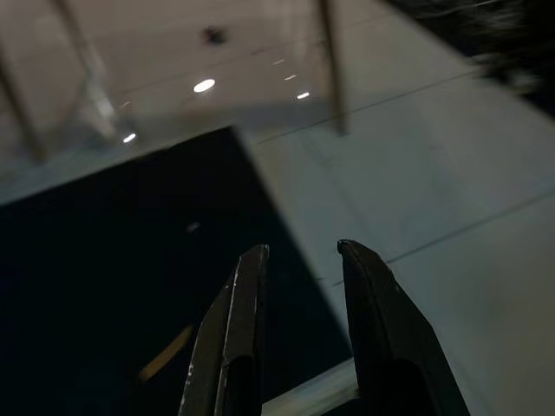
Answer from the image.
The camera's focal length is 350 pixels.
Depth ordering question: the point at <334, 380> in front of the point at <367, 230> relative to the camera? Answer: Yes
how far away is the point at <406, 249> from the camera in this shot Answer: Roughly 0.869 metres
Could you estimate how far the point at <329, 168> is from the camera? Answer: Roughly 1.035 metres
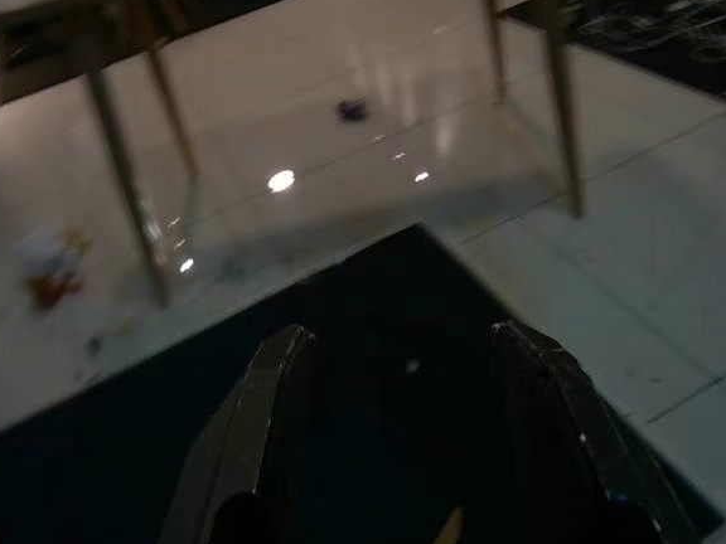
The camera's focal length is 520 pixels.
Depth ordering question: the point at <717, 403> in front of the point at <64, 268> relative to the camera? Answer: Yes
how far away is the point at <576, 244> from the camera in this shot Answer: Roughly 1.105 metres
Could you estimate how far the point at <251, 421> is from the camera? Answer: Roughly 0.077 metres
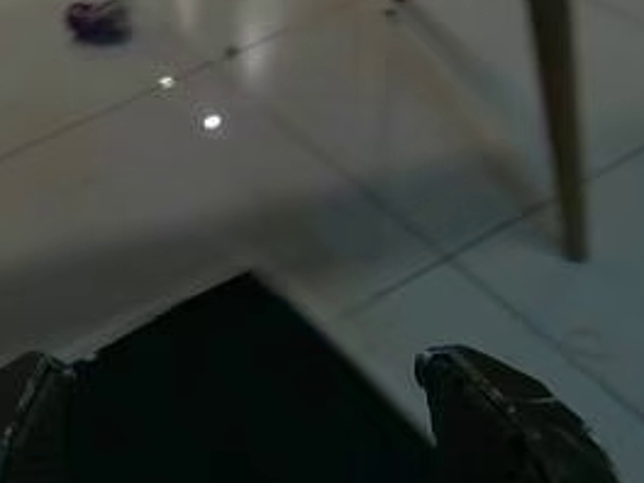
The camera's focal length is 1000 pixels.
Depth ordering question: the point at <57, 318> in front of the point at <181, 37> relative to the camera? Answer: Yes
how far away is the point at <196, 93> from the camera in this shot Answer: Roughly 1.417 metres
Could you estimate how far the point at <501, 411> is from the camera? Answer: Roughly 0.096 metres
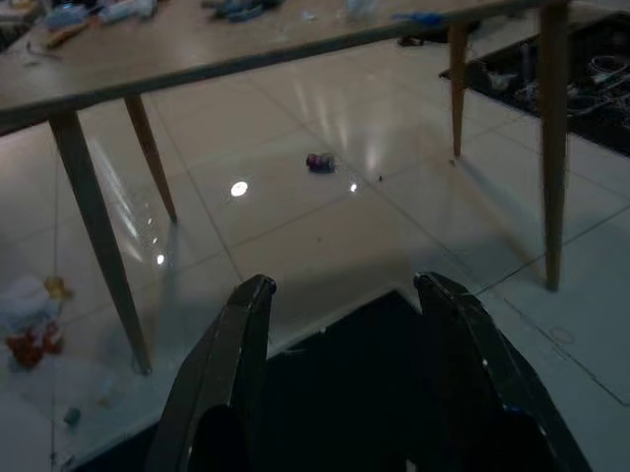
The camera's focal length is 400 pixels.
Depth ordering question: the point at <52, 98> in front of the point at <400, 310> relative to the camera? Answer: Yes
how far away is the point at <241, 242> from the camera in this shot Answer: Roughly 1.216 metres
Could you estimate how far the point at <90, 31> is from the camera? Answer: Roughly 0.764 metres
